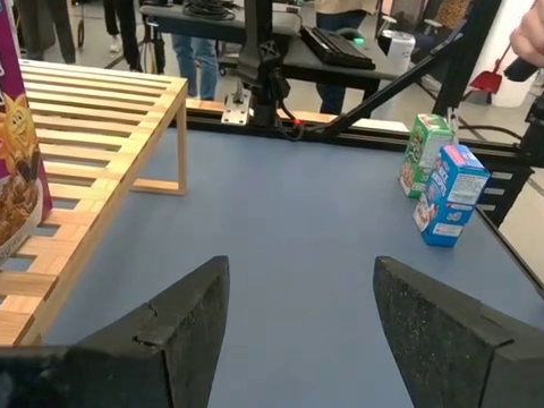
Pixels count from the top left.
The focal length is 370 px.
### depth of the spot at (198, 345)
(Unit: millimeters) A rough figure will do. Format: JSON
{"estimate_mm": 76}

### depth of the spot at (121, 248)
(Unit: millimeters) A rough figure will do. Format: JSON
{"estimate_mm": 440}

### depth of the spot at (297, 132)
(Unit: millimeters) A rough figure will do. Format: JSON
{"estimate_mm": 752}

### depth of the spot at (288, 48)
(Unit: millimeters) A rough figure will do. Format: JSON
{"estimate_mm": 1107}

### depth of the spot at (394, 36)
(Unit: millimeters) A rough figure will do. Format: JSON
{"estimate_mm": 1579}

